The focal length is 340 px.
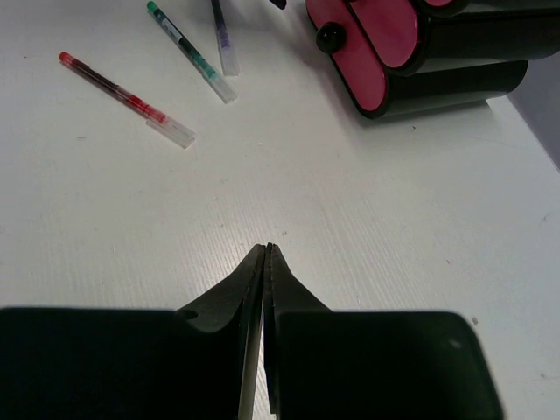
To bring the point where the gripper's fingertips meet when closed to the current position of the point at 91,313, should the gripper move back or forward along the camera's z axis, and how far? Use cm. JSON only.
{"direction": "back", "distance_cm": 11.6}

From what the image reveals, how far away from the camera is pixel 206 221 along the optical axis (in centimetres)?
28.0

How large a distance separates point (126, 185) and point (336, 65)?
263 millimetres

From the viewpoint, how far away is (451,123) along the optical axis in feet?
1.300

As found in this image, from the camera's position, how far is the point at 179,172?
292 mm

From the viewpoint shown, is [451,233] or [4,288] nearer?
[4,288]

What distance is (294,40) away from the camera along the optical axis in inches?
15.32

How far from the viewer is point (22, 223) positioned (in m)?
0.248

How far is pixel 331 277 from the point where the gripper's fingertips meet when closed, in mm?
150

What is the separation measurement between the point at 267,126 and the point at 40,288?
0.228m

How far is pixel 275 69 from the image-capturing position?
14.35 inches

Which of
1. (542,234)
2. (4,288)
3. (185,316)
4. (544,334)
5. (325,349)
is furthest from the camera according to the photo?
(542,234)

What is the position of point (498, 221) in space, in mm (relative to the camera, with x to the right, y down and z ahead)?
(227, 7, 354)

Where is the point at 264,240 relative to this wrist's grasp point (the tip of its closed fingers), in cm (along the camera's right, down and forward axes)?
(-0.7, 0.4, 13.7)

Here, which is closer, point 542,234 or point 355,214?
point 355,214

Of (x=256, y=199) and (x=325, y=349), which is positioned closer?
(x=325, y=349)

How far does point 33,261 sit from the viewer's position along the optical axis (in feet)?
0.787

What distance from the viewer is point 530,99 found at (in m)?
0.438

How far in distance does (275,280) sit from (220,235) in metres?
0.184

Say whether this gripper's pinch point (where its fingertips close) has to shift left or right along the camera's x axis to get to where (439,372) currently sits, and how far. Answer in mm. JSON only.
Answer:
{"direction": "right", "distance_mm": 20}

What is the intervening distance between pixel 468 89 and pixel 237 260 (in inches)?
11.81

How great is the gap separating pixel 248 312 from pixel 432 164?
0.340m

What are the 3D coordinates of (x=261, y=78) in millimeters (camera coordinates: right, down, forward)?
(-20, -142, 355)

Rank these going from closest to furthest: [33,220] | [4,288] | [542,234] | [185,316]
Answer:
[185,316] < [4,288] < [33,220] < [542,234]

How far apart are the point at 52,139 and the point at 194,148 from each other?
0.114 m

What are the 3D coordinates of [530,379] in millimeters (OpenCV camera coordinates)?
(216, 142, 293)

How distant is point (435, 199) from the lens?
1.136 ft
